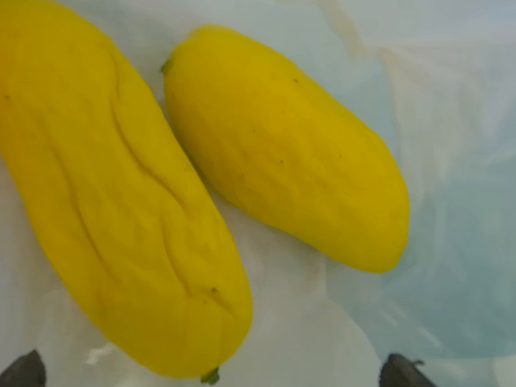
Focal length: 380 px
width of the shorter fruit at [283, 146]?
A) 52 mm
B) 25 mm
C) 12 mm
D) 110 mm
A
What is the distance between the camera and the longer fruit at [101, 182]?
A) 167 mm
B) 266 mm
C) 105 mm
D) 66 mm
C
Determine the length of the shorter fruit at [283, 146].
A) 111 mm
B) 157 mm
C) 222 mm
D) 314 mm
A
